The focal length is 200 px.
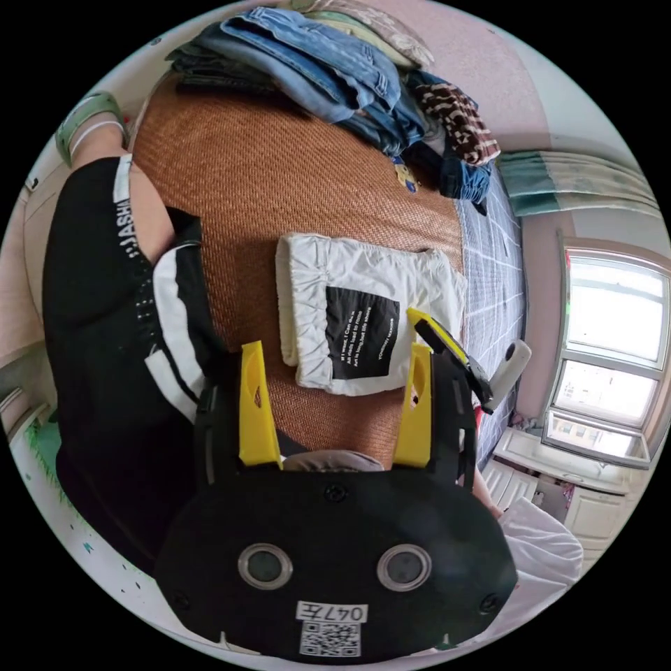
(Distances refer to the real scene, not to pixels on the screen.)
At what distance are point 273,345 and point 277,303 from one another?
0.261ft

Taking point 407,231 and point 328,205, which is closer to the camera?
point 328,205

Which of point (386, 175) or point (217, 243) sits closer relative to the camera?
point (217, 243)

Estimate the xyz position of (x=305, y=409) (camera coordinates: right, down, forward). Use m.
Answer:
(-0.073, 0.156, 0.427)

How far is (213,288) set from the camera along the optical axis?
0.29m

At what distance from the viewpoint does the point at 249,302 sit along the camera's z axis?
1.062ft

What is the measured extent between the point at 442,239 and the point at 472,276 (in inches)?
15.04

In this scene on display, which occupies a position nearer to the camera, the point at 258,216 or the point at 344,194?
the point at 258,216

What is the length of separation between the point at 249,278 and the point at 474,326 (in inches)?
46.06

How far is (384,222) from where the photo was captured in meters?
0.47

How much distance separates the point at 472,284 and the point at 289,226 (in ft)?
3.25

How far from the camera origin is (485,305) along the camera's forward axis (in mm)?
1081

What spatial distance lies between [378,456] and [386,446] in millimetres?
48

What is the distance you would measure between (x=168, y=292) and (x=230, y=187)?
239mm

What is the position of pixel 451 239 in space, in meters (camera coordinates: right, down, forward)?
(0.494, -0.435, 0.698)

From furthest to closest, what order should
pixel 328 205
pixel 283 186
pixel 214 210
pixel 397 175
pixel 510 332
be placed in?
pixel 510 332 > pixel 397 175 > pixel 328 205 > pixel 283 186 > pixel 214 210

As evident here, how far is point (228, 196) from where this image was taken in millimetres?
261

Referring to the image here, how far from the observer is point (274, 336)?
359mm

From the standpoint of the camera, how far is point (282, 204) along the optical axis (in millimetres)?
320

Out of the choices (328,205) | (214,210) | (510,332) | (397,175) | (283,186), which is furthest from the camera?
(510,332)

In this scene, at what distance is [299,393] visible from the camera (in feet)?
1.36

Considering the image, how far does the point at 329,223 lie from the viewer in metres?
0.38

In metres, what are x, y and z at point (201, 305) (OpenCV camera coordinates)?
(-0.194, -0.049, 0.239)
